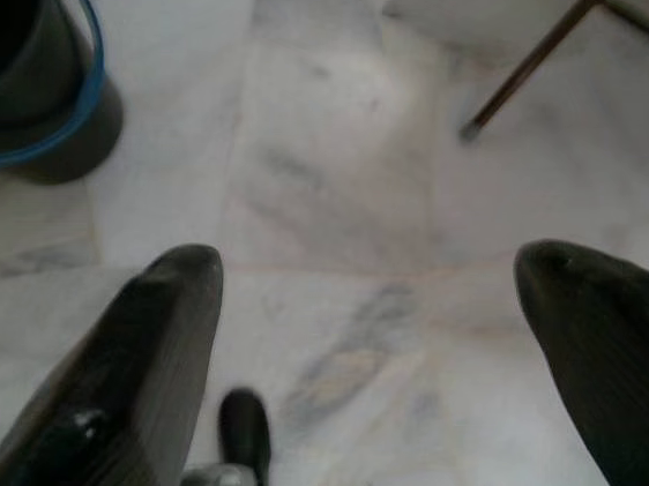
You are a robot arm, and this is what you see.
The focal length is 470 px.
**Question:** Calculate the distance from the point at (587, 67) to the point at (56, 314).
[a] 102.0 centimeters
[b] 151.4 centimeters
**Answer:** [a]

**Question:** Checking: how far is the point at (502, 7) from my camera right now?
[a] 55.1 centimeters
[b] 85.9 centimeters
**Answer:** [b]

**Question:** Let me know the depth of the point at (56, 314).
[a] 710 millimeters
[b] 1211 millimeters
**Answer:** [a]

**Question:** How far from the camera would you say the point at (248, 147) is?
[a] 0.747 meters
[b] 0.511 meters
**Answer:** [a]

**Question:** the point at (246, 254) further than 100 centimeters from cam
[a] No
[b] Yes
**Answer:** [a]

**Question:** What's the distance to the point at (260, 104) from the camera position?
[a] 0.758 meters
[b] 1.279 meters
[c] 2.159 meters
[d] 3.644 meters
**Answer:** [a]

